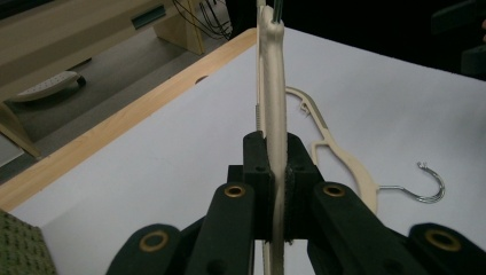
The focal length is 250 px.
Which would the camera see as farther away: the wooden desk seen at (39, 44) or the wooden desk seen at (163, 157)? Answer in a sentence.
The wooden desk seen at (39, 44) is the more distant one.
